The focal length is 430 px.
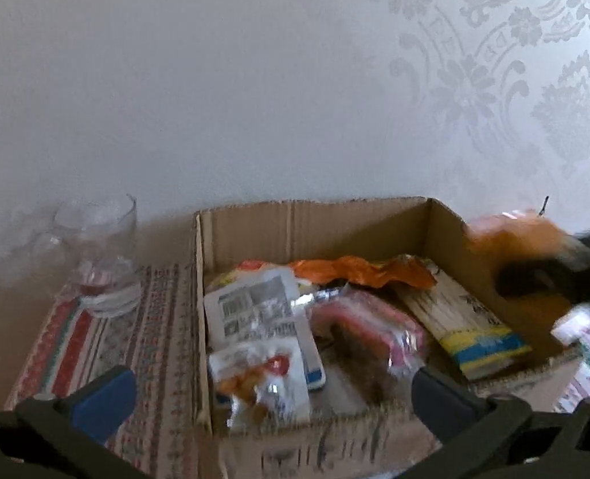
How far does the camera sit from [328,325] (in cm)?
29.9

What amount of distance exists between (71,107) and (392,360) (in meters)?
0.350

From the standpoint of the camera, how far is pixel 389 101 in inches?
15.75

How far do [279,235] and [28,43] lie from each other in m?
0.313

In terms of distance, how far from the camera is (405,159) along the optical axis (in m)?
0.429

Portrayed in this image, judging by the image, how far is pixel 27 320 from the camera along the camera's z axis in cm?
42.8

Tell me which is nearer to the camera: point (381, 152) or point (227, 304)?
point (227, 304)

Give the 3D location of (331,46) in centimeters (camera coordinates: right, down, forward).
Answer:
(3.5, -18.0, 36.9)

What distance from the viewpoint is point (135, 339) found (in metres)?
0.338

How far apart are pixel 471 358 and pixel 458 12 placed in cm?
33.2

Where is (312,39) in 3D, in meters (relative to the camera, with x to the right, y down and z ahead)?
(0.017, -0.185, 0.363)

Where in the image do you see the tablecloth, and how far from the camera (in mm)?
(141, 342), 334 mm

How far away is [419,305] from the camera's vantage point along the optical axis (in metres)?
0.348

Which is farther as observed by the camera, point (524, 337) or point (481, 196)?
point (481, 196)

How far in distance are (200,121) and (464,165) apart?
0.283 m

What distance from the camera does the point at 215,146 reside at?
39.1 cm

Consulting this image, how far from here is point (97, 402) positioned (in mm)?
101

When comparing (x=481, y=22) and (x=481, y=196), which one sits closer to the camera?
(x=481, y=22)

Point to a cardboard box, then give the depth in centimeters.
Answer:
(312, 223), 42.1 centimeters

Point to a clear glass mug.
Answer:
[104, 251]
